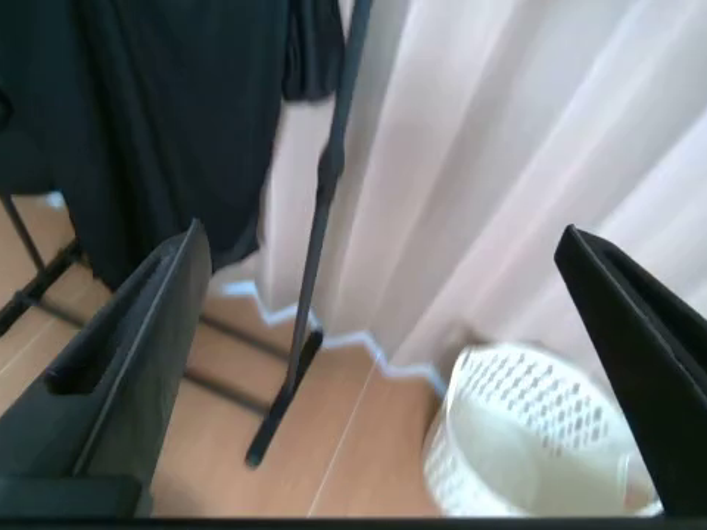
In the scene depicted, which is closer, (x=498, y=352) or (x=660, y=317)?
(x=660, y=317)

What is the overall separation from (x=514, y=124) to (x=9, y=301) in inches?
49.44

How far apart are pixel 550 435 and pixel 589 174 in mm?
723

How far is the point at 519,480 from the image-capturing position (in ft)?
3.797

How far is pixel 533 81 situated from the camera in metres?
0.641

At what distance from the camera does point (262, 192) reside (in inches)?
37.29

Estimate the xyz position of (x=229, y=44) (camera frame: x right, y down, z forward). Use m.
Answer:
(-0.179, -0.319, 0.684)

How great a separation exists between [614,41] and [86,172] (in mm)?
737

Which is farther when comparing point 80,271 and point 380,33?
point 80,271

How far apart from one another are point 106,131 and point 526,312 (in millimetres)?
849

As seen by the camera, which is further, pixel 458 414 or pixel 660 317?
pixel 458 414

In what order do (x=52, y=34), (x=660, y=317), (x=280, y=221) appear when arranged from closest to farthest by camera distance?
(x=660, y=317) → (x=52, y=34) → (x=280, y=221)

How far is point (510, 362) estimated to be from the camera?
3.777 ft

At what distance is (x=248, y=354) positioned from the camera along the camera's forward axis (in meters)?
1.242

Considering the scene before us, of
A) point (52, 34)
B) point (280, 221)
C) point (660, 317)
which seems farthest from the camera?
point (280, 221)

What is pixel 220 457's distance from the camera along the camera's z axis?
108.7cm

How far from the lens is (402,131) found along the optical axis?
0.802 metres

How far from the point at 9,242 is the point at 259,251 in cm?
73.8

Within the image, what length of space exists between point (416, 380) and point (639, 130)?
860mm

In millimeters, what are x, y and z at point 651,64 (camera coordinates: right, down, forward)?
(352, -237, 556)

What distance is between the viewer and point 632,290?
144mm

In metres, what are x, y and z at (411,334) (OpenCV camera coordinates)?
(0.144, 0.171, 1.163)

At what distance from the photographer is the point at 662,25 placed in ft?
1.722
